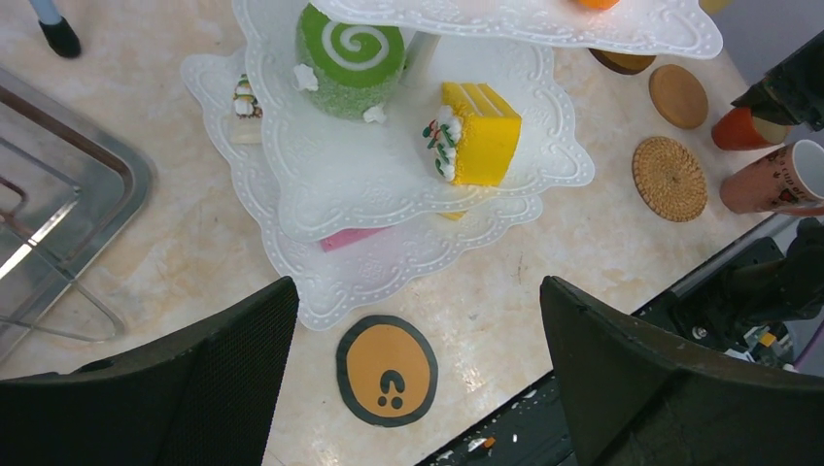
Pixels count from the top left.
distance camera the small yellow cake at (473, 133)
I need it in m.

0.217 meters

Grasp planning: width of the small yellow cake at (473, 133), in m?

0.046 meters

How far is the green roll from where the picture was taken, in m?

0.220 meters

